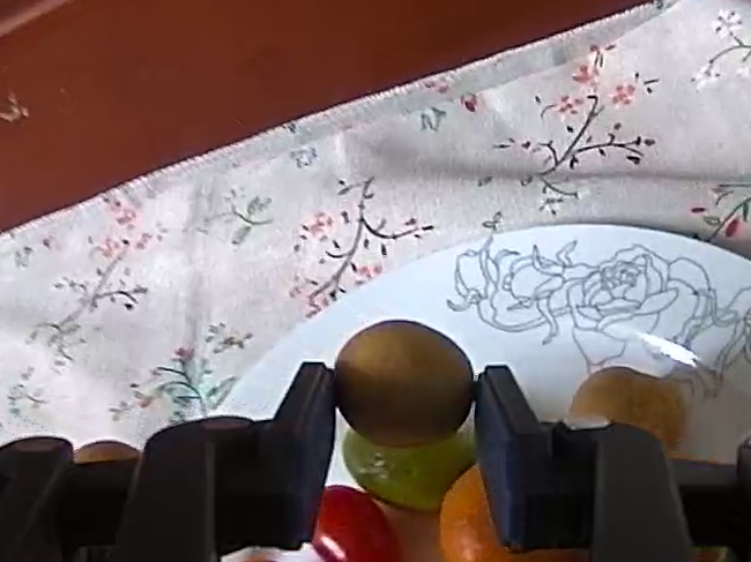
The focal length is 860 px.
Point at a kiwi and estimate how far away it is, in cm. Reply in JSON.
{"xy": [401, 377], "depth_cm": 13.6}
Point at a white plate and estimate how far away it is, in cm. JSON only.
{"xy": [549, 305], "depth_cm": 24.2}
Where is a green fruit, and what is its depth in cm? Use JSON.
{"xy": [408, 477], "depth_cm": 20.3}
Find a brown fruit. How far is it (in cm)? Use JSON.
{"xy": [614, 394], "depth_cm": 19.2}
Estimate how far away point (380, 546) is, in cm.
19.8
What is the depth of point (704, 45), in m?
0.291
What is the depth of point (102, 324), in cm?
32.6
